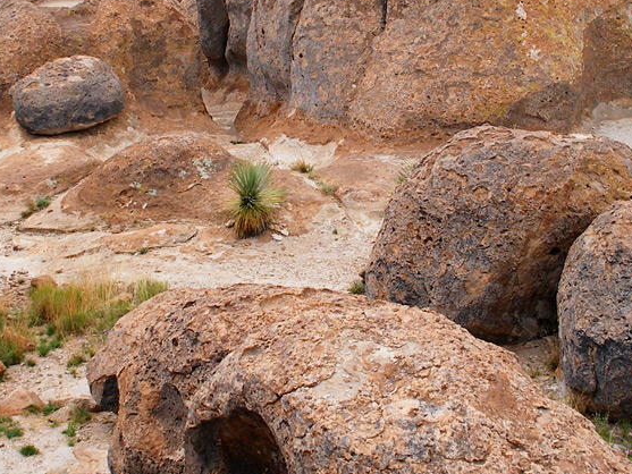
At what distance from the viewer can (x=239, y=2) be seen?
1871 cm

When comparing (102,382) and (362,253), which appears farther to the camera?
(362,253)

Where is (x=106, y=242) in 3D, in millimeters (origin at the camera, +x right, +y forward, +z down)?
(-2772, 12832, 66)

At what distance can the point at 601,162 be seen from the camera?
9132 mm

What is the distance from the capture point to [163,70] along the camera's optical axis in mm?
18218

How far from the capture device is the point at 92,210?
13697mm

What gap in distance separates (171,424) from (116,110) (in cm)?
1196

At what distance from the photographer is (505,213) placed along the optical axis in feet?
29.3

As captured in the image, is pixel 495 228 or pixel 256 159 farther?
pixel 256 159

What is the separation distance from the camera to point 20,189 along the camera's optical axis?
570 inches

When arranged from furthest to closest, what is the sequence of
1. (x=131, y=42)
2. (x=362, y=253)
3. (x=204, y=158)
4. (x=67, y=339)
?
(x=131, y=42) > (x=204, y=158) > (x=362, y=253) > (x=67, y=339)

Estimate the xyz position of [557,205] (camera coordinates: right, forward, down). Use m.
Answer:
(2.18, 8.90, -0.29)

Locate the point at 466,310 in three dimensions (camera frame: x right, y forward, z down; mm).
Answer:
(1392, 9164, 671)

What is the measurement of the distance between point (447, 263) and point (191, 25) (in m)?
11.2

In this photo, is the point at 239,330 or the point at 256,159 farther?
the point at 256,159

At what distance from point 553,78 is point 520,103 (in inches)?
26.7

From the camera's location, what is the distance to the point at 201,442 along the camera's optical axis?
482 centimetres

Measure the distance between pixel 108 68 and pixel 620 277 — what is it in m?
11.3

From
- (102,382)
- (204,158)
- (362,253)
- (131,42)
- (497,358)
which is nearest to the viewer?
(497,358)

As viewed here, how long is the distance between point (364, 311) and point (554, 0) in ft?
40.0

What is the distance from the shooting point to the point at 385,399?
403cm

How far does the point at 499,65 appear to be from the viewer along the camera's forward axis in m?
15.2

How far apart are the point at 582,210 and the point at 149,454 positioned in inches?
195
